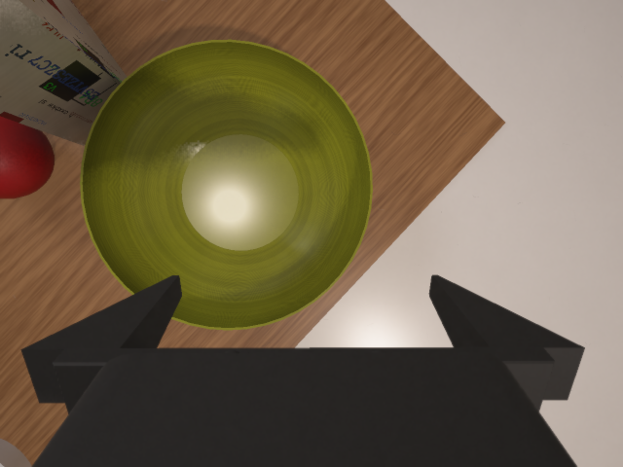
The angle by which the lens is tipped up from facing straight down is 4°.
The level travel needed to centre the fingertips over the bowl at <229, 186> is 6.2 centimeters.
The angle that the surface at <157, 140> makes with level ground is 34°.
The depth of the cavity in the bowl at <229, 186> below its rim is 5.2 centimeters.
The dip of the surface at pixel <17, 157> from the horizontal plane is 50°.
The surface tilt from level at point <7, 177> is 52°.
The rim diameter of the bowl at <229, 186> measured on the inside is 17.4 centimeters.
